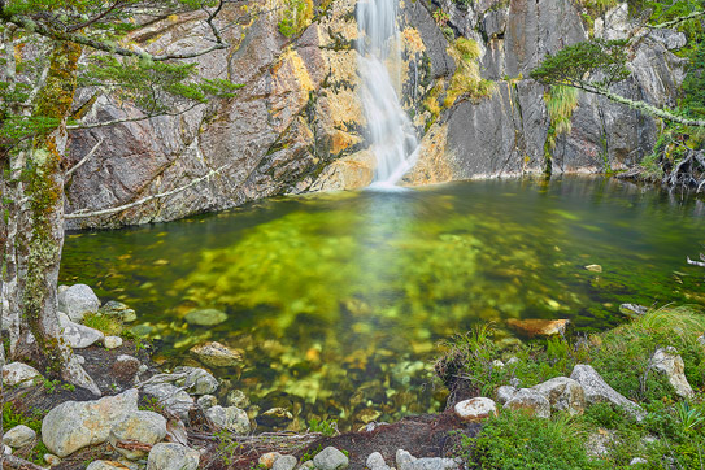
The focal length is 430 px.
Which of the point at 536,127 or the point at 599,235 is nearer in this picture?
the point at 599,235

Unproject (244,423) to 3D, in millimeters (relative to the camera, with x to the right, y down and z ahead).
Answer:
(-1177, 2124, 5338)

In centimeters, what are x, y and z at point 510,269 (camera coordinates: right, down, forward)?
(402, 82, 1056)

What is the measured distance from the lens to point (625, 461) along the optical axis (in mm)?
3991

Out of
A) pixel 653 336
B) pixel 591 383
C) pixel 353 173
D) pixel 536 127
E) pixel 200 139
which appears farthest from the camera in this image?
pixel 536 127

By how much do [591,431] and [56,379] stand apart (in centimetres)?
587

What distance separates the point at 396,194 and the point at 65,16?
15.5 metres

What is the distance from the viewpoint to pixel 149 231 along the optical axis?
1308cm

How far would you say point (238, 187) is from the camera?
15.9m

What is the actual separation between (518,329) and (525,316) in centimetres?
62

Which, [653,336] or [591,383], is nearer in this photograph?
[591,383]

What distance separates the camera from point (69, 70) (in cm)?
493

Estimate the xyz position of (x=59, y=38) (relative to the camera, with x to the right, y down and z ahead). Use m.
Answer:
(-2.18, -1.50, 3.39)

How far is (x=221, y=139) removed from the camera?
15144mm

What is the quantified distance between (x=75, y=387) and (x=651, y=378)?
675cm

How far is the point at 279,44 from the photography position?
1610 centimetres

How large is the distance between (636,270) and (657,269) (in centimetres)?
62

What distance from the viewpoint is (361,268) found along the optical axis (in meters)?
10.8

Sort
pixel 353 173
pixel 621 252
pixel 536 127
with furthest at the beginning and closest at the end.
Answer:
pixel 536 127 → pixel 353 173 → pixel 621 252

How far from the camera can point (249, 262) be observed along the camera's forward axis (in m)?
10.9

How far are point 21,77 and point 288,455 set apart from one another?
10.8 meters

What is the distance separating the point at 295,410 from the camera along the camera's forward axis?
5866 mm

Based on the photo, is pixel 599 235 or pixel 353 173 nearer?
pixel 599 235
